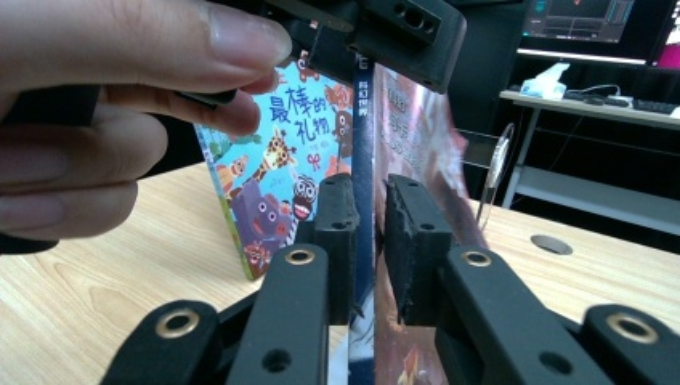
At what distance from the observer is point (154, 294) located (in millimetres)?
302

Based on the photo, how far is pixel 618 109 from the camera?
1.238m

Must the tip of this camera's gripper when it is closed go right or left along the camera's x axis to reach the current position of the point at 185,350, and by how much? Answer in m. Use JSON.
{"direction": "left", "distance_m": 0.031}

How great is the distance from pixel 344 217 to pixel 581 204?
1973mm

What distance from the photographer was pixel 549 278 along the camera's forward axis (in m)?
0.380

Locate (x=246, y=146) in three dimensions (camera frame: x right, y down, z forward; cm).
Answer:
(-8.9, -4.3, 33.3)

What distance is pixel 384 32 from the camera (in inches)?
3.56

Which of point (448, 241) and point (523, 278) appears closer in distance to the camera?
point (448, 241)

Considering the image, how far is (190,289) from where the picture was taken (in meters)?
0.311

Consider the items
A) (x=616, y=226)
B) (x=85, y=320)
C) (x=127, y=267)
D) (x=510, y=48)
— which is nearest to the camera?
(x=85, y=320)

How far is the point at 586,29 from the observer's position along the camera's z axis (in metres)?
1.487

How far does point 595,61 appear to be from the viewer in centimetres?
151.6

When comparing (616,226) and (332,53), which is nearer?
(332,53)

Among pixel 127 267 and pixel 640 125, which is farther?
pixel 640 125

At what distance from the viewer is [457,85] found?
5.796 feet

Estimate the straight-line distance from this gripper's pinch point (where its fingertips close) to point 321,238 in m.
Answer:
0.039

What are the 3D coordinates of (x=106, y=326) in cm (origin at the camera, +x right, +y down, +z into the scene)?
(-17.8, 10.3, 26.4)

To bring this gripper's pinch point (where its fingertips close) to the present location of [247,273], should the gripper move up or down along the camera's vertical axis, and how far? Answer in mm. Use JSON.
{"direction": "down", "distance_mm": 70}

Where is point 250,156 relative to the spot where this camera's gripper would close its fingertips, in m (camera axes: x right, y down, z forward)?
(-0.094, -0.041, 0.225)

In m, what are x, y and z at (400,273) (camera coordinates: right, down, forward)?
(0.014, 0.019, 0.080)

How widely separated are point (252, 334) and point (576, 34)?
1.931 m

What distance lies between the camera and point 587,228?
6.299 feet

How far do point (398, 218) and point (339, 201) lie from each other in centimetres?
1.5

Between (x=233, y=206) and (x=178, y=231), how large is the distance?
0.125 meters

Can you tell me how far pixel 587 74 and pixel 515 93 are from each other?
536 mm

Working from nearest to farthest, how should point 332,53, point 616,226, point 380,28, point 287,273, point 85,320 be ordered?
point 287,273 < point 380,28 < point 332,53 < point 85,320 < point 616,226

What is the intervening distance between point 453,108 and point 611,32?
0.697m
